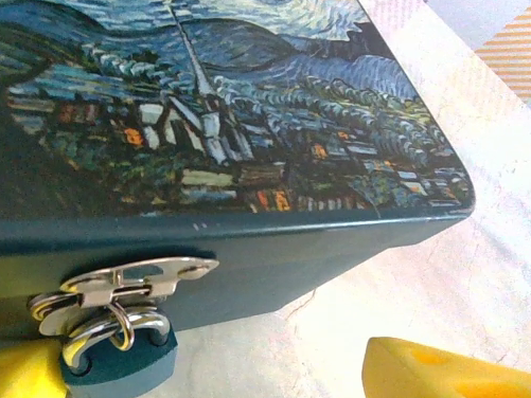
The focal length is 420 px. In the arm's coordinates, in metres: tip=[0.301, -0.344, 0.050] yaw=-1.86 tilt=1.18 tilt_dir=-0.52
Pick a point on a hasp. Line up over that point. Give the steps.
Hasp: at (133, 278)
Where the gripper would land: (161, 391)
Gap right in the image ≈ -0.029 m
Gap up in the image ≈ 0.001 m
Image right, in the arm's axes = (cos(yaw), sin(yaw)) = (cos(-1.86), sin(-1.86)) = (-0.285, -0.958)
Image up, in the arm's axes = (-sin(yaw), cos(yaw)) = (0.958, -0.285)
Move = gap right * image right + gap up * image up = -0.029 * (-0.285, -0.958) + 0.001 * (0.958, -0.285) = (0.009, 0.027) m
Goal = tip + move = (0.301, -0.344) + (0.009, 0.027) = (0.310, -0.317) m
Length of the move = sqrt(0.009^2 + 0.027^2) = 0.028 m
Already lined up (within 0.02 m)? 0.028 >= 0.02, so no
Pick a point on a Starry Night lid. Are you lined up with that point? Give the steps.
Starry Night lid: at (164, 86)
Where the gripper would land: (161, 391)
Gap right in the image ≈ -0.034 m
Gap up in the image ≈ 0.025 m
Image right, in the arm's axes = (cos(yaw), sin(yaw)) = (cos(-1.86), sin(-1.86)) = (-0.285, -0.958)
Image up, in the arm's axes = (-sin(yaw), cos(yaw)) = (0.958, -0.285)
Move = gap right * image right + gap up * image up = -0.034 * (-0.285, -0.958) + 0.025 * (0.958, -0.285) = (0.034, 0.025) m
Goal = tip + move = (0.301, -0.344) + (0.034, 0.025) = (0.335, -0.319) m
Length of the move = sqrt(0.034^2 + 0.025^2) = 0.042 m
Lined up (within 0.02 m)? 0.042 >= 0.02, so no
